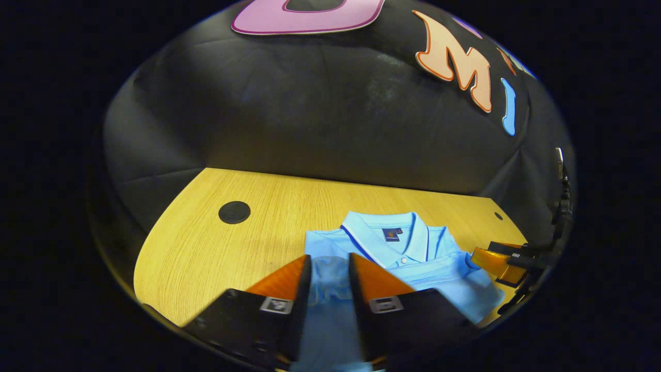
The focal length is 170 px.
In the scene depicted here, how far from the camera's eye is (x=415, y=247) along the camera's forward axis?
0.213 meters

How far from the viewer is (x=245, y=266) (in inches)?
6.44

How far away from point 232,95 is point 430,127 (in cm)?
38.2

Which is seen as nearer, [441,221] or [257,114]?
[257,114]

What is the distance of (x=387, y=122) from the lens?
0.875 ft

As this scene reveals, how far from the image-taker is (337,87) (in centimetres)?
21.9

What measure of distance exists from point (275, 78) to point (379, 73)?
17.2 cm

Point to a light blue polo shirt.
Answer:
[428, 261]

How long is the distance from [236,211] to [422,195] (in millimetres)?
401

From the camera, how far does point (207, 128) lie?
0.230m

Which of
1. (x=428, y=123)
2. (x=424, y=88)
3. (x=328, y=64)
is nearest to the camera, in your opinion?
(x=328, y=64)

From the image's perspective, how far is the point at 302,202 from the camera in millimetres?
290

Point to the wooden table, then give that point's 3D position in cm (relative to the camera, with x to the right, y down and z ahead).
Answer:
[206,248], at (-17.3, 9.1, 16.8)

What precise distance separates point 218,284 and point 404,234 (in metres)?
0.281

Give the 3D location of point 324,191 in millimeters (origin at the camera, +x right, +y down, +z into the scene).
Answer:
(-14, 4, 325)

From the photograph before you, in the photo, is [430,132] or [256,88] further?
[430,132]

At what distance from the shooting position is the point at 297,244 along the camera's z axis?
0.212m

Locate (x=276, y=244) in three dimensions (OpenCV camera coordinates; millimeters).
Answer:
(-75, 83, 204)

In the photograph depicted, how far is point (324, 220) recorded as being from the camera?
26.2cm
